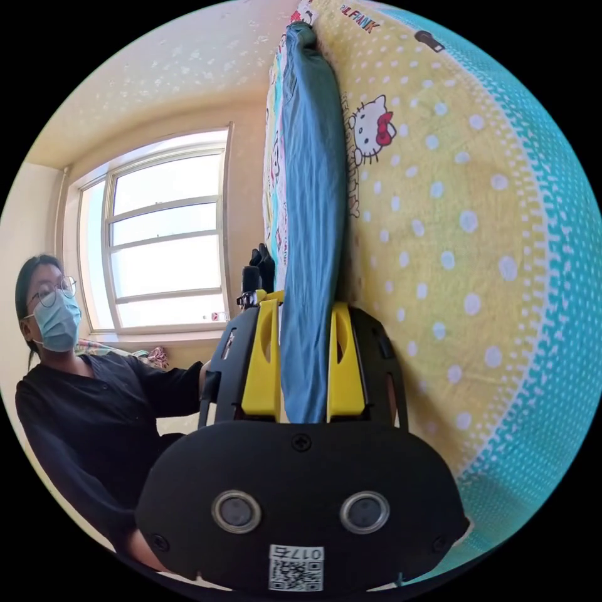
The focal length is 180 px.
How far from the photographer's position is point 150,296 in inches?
55.05

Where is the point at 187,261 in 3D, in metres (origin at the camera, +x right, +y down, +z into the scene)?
(-1.024, -0.419, 1.408)

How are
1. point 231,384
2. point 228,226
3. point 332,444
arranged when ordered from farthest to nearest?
point 228,226 → point 231,384 → point 332,444

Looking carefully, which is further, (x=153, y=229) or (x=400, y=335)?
(x=153, y=229)

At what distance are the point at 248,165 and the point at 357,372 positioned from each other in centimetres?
160.1

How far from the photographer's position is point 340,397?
63mm

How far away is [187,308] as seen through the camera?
152.0 cm

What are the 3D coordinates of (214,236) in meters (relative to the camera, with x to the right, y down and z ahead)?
(-0.754, -0.627, 1.406)

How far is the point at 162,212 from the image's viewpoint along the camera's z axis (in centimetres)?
120.6

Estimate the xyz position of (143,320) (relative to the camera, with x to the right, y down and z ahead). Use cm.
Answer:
(-165.3, 15.0, 144.6)

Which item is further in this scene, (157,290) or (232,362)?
(157,290)

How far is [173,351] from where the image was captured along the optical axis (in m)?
1.413

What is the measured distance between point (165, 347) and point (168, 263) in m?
0.792

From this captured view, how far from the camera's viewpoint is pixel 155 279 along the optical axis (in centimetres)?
137.3

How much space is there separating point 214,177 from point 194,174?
221 millimetres

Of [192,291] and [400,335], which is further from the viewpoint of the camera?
[192,291]

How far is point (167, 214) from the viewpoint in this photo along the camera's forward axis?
122.7 cm

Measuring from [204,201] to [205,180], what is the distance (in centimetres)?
23.8

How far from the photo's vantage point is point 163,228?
49.41 inches

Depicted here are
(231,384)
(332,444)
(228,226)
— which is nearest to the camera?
(332,444)

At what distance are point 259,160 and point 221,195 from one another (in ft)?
1.388

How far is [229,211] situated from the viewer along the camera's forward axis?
1.178 meters

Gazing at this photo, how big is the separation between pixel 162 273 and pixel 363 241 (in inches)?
74.03
